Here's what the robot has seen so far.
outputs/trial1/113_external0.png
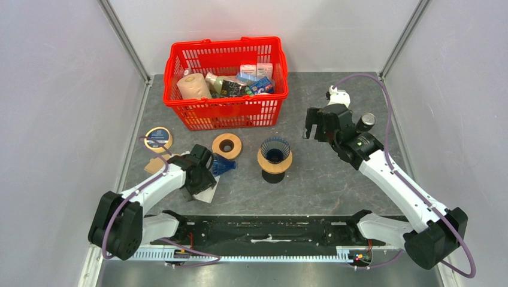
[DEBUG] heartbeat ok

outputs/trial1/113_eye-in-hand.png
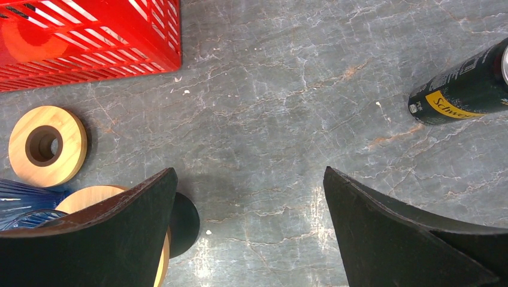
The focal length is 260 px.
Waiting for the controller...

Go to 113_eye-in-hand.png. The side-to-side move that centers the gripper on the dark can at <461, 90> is 19.4cm right.
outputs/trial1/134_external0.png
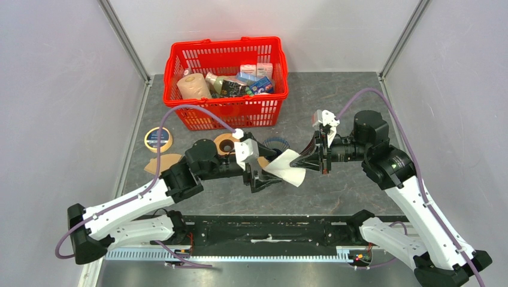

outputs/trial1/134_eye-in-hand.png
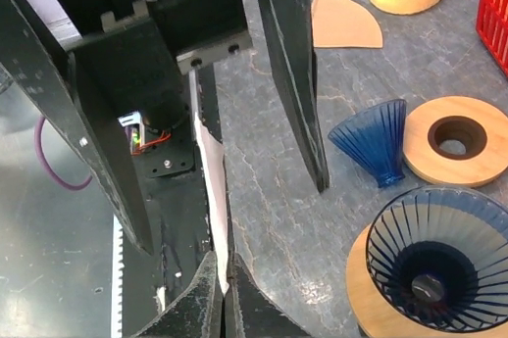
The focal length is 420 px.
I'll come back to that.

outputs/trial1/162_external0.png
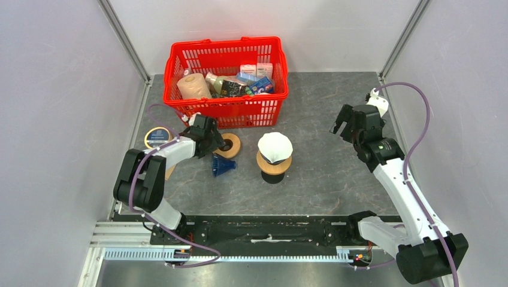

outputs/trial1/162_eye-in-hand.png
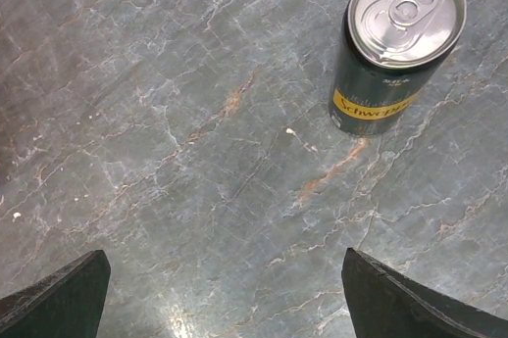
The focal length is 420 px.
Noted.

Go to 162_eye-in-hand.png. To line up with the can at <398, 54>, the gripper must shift right.
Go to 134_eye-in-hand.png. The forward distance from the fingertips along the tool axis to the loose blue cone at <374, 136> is 27.1cm.
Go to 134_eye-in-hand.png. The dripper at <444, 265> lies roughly 22.9cm from the fingertips.
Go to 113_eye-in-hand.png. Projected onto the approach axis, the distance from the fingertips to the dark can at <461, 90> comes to 10.4cm.
